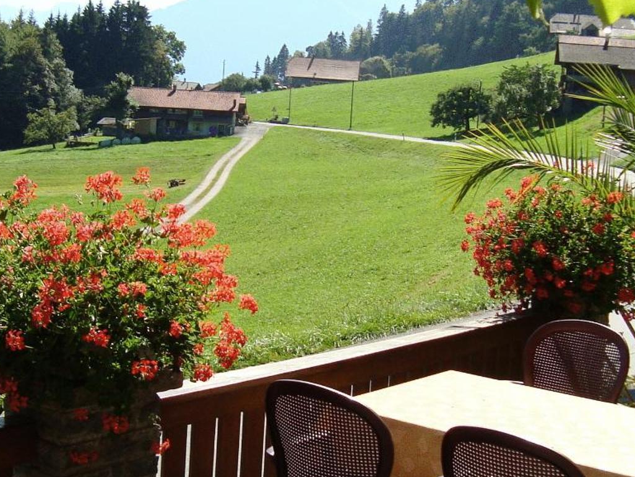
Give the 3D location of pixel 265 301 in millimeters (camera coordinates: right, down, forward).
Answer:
(-1215, 1479, 22879)

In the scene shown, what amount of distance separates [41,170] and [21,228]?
6327cm

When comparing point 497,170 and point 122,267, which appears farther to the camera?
point 497,170

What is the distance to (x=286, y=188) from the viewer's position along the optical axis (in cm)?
4823

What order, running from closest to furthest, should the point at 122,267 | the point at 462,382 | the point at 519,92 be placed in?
1. the point at 122,267
2. the point at 462,382
3. the point at 519,92

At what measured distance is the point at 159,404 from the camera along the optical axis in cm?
421

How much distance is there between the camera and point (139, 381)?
387 centimetres

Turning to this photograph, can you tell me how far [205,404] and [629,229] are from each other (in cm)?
394

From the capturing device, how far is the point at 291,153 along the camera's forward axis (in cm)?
6437

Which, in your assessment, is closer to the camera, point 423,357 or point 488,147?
point 423,357

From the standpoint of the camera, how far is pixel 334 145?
6626cm

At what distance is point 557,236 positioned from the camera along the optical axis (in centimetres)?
708

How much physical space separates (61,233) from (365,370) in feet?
7.09

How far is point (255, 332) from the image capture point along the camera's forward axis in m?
17.4

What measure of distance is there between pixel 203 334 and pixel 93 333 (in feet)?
1.99

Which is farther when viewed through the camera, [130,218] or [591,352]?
[591,352]

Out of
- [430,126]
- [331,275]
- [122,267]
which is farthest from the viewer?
[430,126]

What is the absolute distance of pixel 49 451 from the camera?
12.6 ft

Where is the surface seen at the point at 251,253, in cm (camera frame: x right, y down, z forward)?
(-219, 50, 3227)

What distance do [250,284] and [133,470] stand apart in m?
22.5

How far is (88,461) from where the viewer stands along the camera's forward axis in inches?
151

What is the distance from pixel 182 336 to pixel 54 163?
6741 cm

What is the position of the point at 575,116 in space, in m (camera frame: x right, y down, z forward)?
(16.14, -7.66, 61.32)
